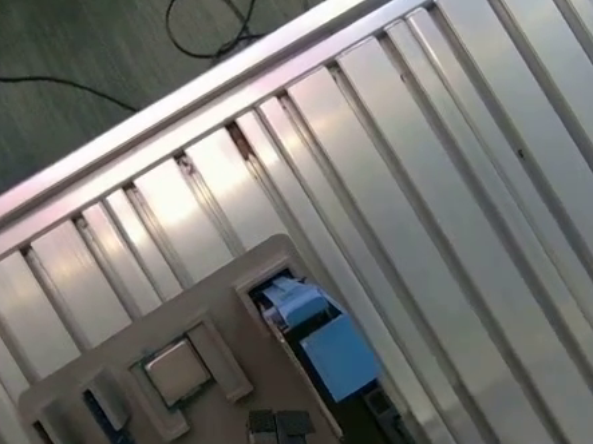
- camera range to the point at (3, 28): 1.14 m
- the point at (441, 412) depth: 0.36 m
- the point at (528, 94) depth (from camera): 0.38 m
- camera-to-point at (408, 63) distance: 0.37 m
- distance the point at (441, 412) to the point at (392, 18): 0.27 m
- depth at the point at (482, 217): 0.37 m
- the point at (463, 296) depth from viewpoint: 0.37 m
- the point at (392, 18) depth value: 0.37 m
